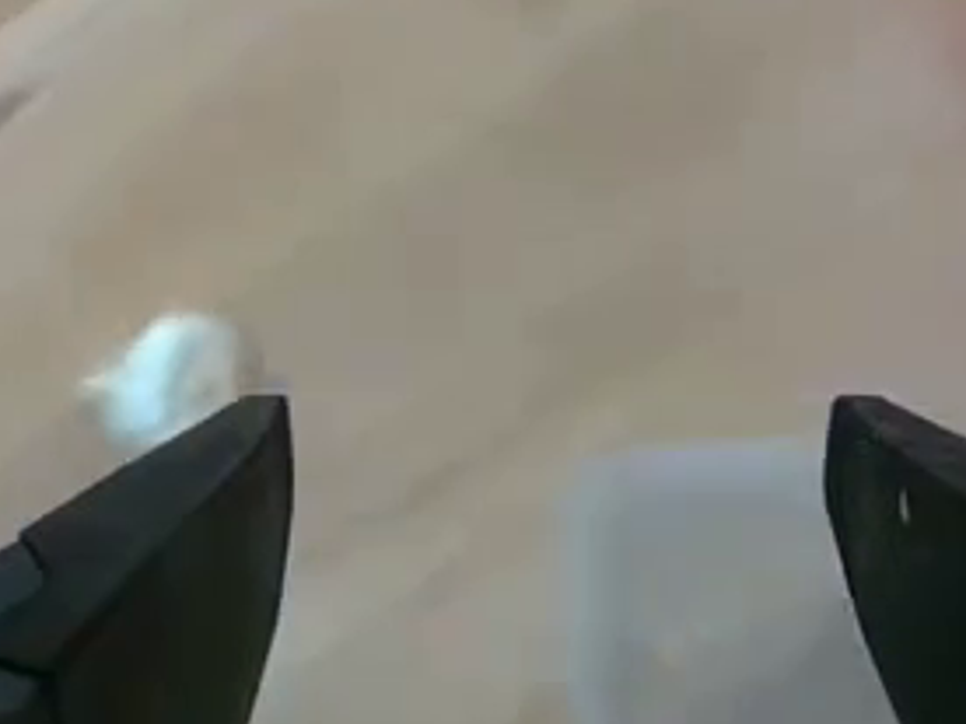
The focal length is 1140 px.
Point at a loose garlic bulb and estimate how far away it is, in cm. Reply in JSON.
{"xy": [173, 368], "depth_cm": 27.9}
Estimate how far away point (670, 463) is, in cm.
27.0
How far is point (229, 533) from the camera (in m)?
0.086
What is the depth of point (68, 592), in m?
0.067
